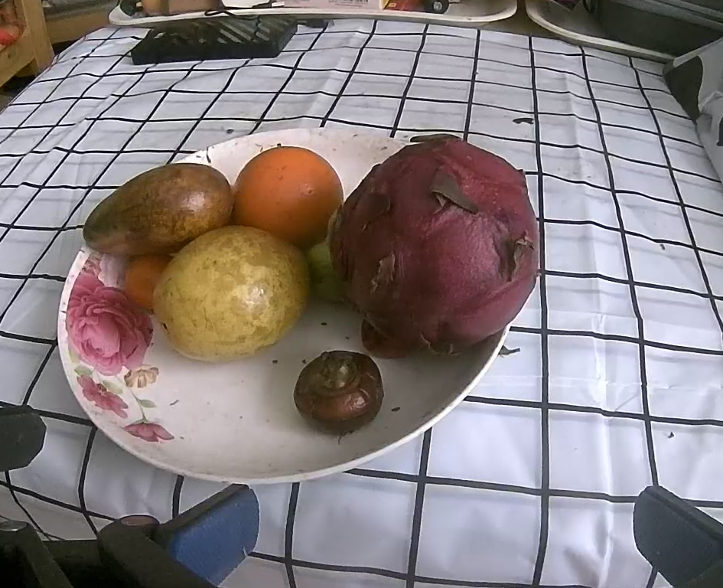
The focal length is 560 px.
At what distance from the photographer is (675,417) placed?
0.216 meters

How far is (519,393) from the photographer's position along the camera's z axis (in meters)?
0.229

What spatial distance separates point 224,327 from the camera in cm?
20.7

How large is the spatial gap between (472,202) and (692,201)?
0.224 m

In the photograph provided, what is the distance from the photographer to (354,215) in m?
0.197

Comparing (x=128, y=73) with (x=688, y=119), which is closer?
(x=688, y=119)

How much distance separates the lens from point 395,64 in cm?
43.4

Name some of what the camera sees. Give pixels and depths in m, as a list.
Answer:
- brown-green mango (159, 207): 0.226 m
- small dark brown fruit (339, 391): 0.205 m
- yellow pear-like fruit (232, 294): 0.206 m
- dark red dragon fruit (437, 248): 0.173 m
- white floral plate (226, 432): 0.216 m

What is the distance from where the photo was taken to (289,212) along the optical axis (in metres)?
0.245

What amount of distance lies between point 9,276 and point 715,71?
1.739 ft

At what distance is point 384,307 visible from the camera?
7.27 inches

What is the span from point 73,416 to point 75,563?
0.572ft

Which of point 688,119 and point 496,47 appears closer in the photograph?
point 688,119

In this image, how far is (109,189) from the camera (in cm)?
34.1

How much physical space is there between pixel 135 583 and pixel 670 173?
1.222 feet

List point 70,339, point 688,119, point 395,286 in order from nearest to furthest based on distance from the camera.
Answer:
point 395,286 → point 70,339 → point 688,119

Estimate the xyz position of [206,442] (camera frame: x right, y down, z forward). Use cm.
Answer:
(-6.1, 5.5, 21.0)

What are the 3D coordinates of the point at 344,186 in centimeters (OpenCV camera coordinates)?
(-1.0, -5.8, 30.6)
